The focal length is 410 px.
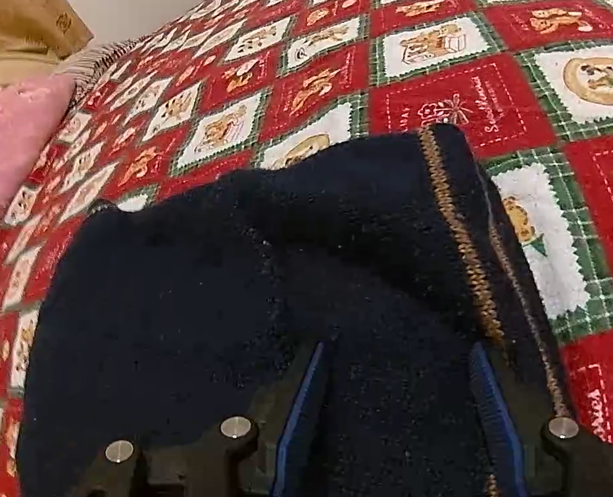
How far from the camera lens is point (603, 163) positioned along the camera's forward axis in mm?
141

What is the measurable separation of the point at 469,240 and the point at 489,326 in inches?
1.03

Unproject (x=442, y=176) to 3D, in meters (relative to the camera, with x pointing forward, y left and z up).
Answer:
(0.123, -0.043, 0.023)

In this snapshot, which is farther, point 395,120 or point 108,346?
point 395,120

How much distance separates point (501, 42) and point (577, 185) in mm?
141

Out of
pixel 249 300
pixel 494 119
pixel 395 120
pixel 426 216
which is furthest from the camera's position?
pixel 395 120

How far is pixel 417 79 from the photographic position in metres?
0.240

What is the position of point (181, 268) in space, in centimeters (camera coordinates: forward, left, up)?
(16.3, 5.2, -0.8)

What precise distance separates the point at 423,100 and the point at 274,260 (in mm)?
146

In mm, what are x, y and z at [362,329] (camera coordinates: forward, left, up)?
(114, -16, -23)

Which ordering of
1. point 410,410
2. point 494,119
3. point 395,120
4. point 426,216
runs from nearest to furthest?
point 410,410, point 426,216, point 494,119, point 395,120

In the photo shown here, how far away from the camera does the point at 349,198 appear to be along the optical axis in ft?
0.420

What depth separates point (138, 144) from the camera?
0.424 m

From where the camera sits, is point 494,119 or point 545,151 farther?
point 494,119

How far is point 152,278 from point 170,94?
393mm

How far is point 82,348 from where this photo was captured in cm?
15.9

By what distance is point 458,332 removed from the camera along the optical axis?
0.104 metres

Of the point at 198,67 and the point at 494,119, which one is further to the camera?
the point at 198,67

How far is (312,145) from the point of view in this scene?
25.0 cm

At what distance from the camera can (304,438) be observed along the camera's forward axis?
0.082 metres

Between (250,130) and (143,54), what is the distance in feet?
2.374

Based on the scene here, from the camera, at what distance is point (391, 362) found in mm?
106

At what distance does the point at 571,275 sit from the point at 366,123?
151mm
